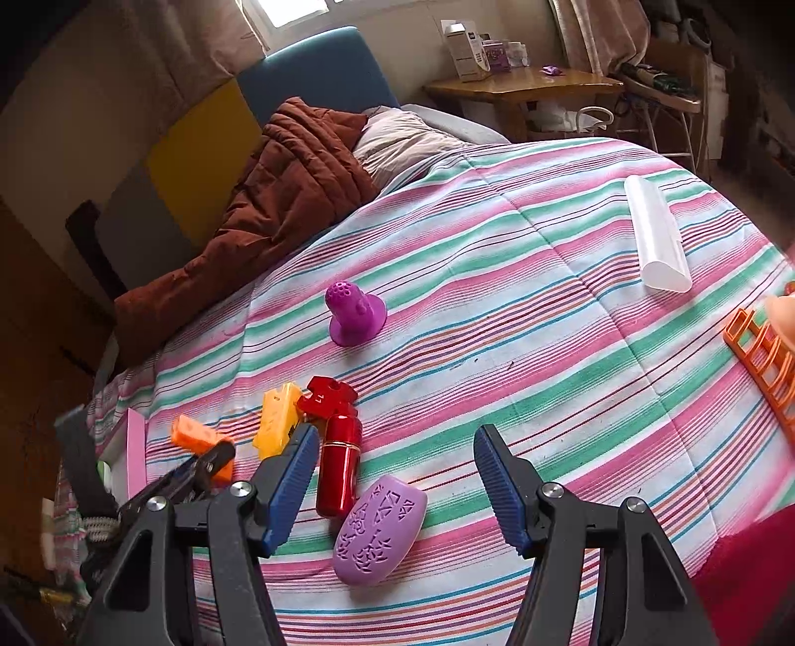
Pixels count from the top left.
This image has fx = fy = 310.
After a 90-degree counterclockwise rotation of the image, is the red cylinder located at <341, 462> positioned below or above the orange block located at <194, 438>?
above
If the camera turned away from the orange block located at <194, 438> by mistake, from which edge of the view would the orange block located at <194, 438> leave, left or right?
left
